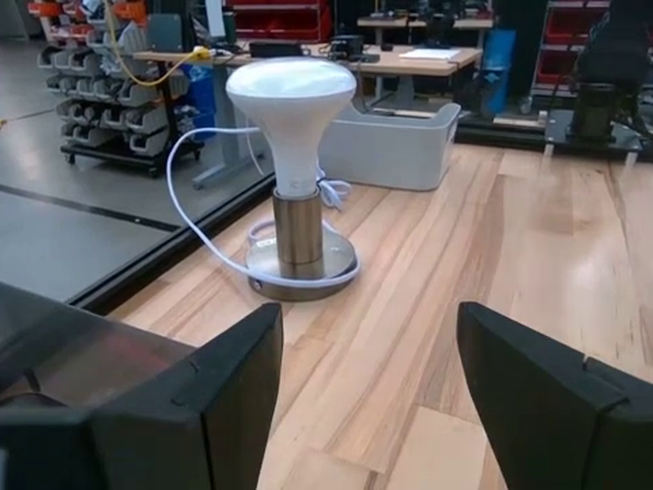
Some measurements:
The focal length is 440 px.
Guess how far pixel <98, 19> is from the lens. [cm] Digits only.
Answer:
271.4
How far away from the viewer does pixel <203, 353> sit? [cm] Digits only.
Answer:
7.7
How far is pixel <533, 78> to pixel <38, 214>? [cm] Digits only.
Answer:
408.6
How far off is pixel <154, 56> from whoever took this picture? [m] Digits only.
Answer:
2.601
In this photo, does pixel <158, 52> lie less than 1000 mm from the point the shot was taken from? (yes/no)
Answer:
no
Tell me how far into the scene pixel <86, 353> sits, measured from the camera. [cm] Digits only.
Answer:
24.3
